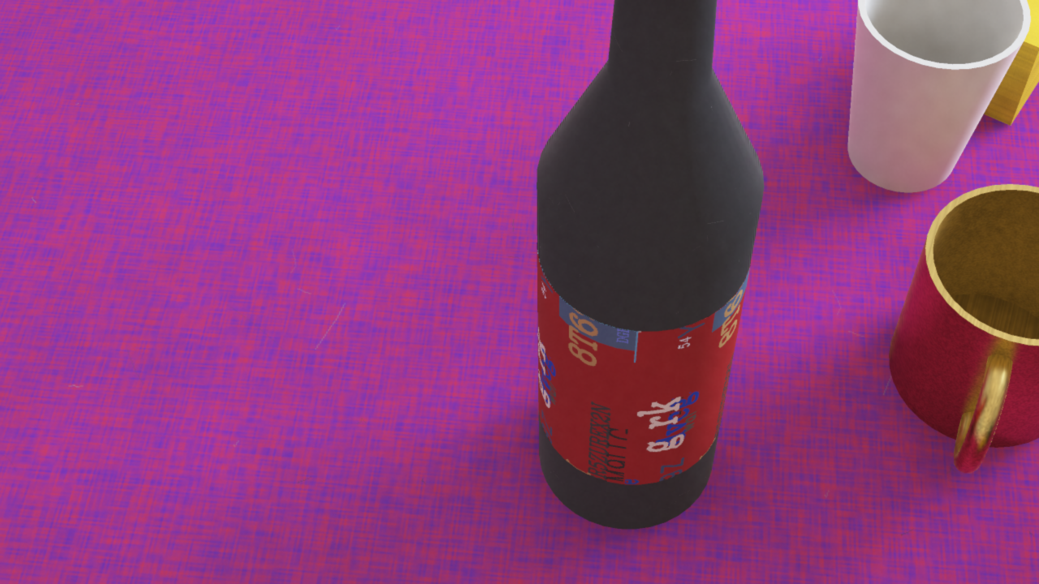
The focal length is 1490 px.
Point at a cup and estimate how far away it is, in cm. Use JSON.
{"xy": [920, 96], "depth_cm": 66.7}
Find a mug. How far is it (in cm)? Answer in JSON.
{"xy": [963, 348], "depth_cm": 60.5}
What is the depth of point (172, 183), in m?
0.743
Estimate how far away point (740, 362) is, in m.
0.677
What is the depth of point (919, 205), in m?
0.728
